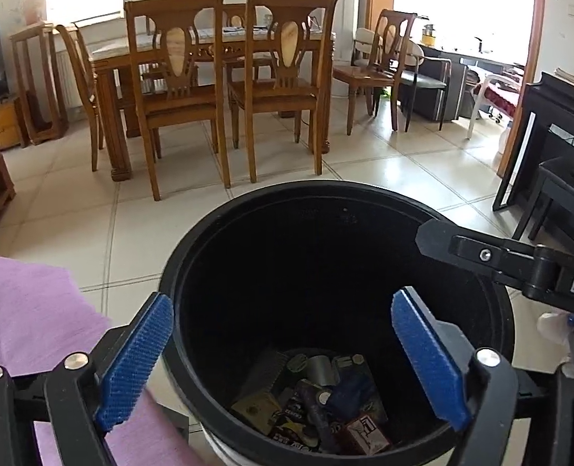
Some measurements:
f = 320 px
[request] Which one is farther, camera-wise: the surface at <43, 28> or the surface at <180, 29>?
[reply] The surface at <43, 28> is deeper.
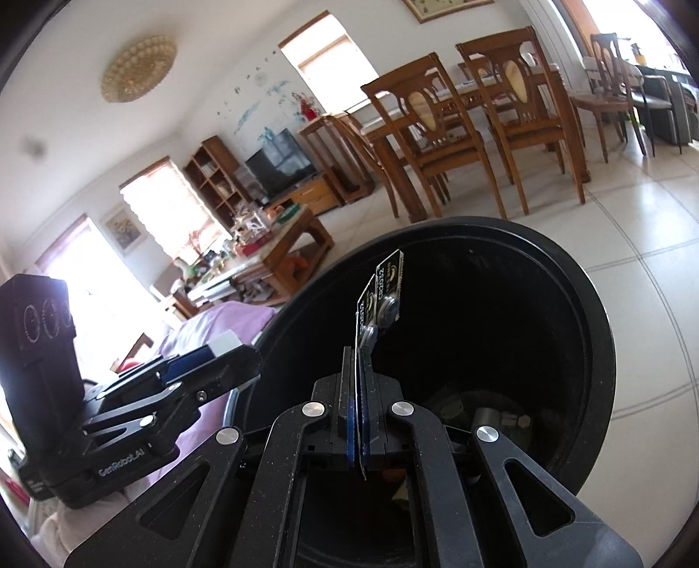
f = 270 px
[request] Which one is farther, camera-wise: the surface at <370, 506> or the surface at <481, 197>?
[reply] The surface at <481, 197> is deeper.
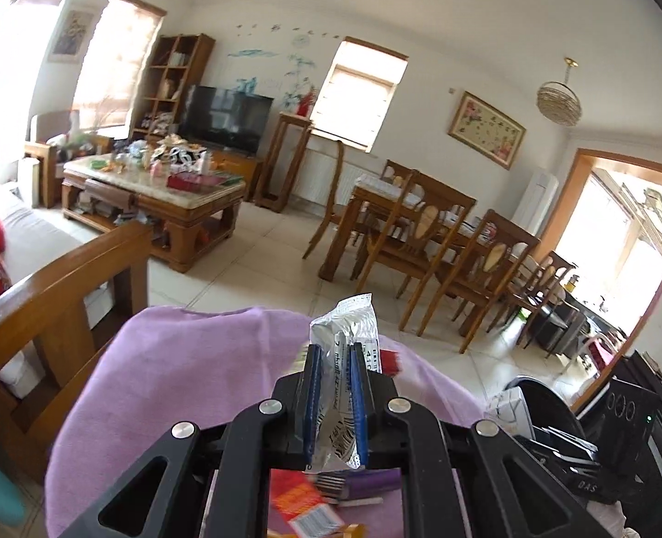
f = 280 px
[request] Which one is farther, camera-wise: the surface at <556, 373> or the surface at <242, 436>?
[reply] The surface at <556, 373> is deeper.
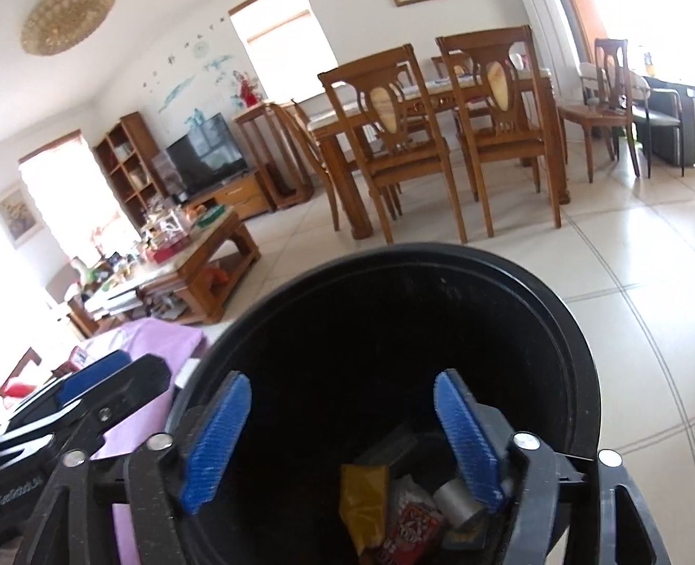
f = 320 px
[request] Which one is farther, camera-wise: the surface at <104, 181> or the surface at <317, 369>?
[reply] The surface at <104, 181> is deeper.
